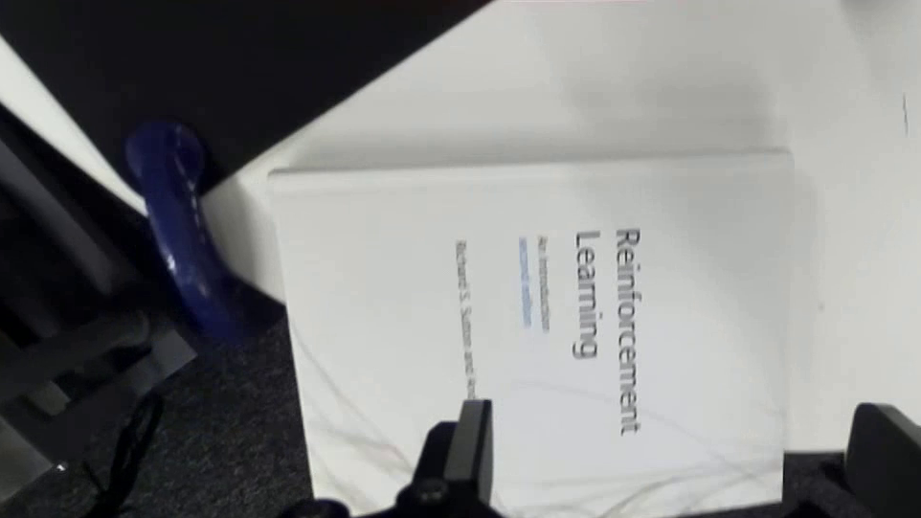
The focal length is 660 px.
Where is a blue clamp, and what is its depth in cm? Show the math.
Location: (182, 229)
Endpoints: (142, 126), (248, 337)
Size in the image = √((248 - 142)² + (337 - 126)²) = 236 px
True size ≈ 10.0 cm
Distance = focal length · true size / size in the image = 660 · 10.0 / 236 = 28.0 cm
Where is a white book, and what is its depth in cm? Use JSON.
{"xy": [541, 306], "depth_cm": 30.4}
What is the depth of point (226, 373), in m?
1.012
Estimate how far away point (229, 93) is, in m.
0.291
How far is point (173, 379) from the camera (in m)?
1.001
